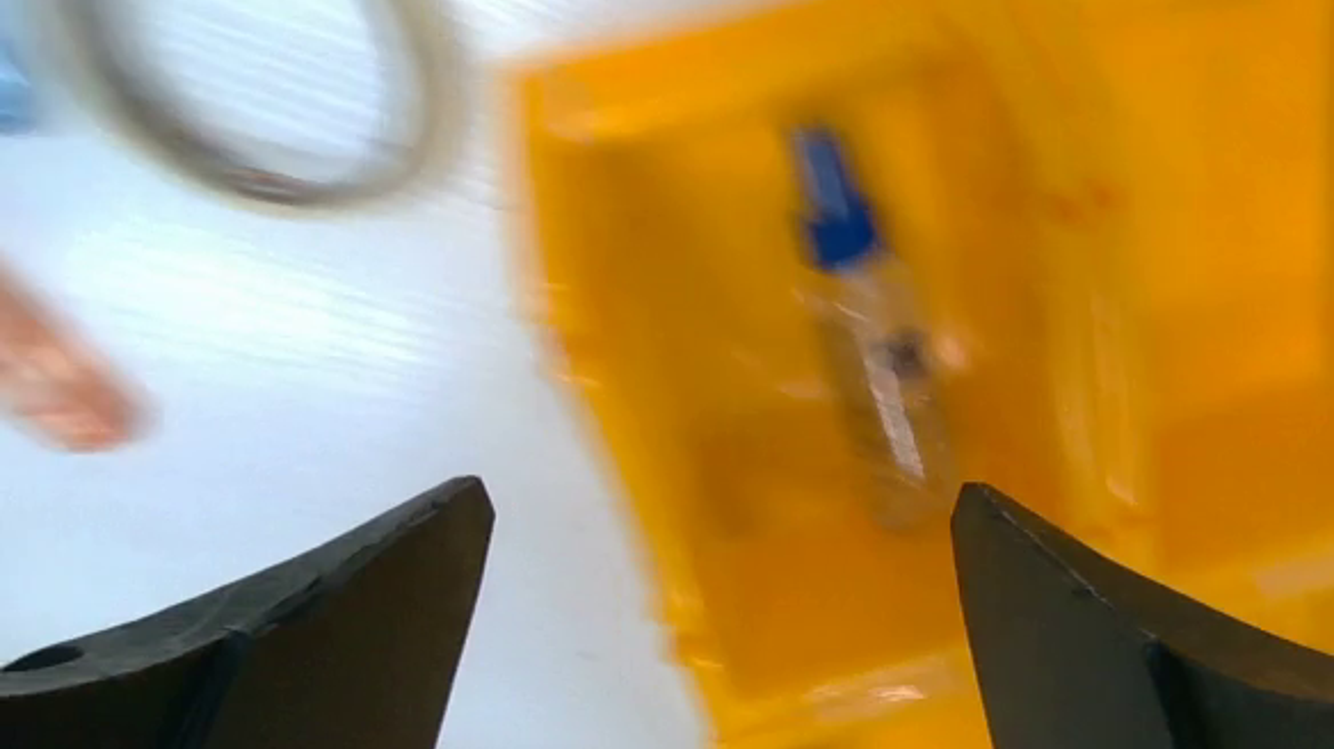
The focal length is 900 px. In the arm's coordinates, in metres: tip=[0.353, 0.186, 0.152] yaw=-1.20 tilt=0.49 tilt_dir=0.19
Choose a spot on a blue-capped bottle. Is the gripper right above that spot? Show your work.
Blue-capped bottle: pixel (871, 329)
Where the gripper would land: (693, 287)
Offset right in the image: about 0.048 m
Offset up in the image: about -0.007 m
Image right, in the arm's axes = (cos(yaw), sin(yaw)) = (cos(-1.20), sin(-1.20)) = (0.362, -0.932)
Image up, in the arm's axes = (-sin(yaw), cos(yaw)) = (0.932, 0.362)
Move = offset right * image right + offset up * image up = 0.048 * (0.362, -0.932) + (-0.007) * (0.932, 0.362) = (0.011, -0.047) m
Goal = tip + move = (0.353, 0.186) + (0.011, -0.047) = (0.364, 0.139) m
Distance to move = sqrt(0.011^2 + (-0.047)^2) = 0.048 m
Lined up (within 0.02 m)? 0.048 >= 0.02, so no
